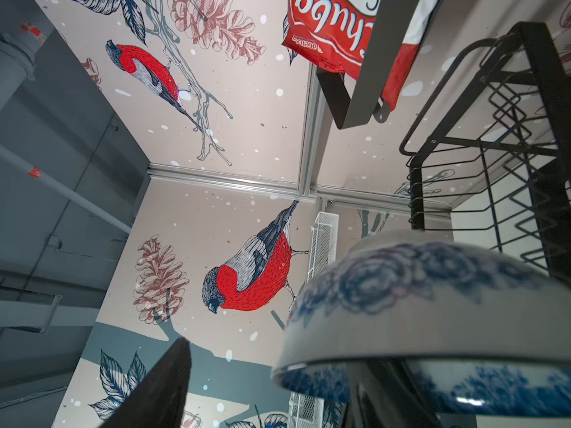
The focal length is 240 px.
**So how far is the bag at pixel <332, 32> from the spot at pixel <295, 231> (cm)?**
52.5

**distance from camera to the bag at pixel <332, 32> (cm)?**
28.3

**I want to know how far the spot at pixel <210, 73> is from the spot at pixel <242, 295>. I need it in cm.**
52.4

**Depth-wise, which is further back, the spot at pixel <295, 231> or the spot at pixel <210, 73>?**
spot at pixel <295, 231>

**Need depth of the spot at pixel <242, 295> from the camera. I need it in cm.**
67.6

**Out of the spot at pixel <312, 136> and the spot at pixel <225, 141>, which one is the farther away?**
spot at pixel <225, 141>

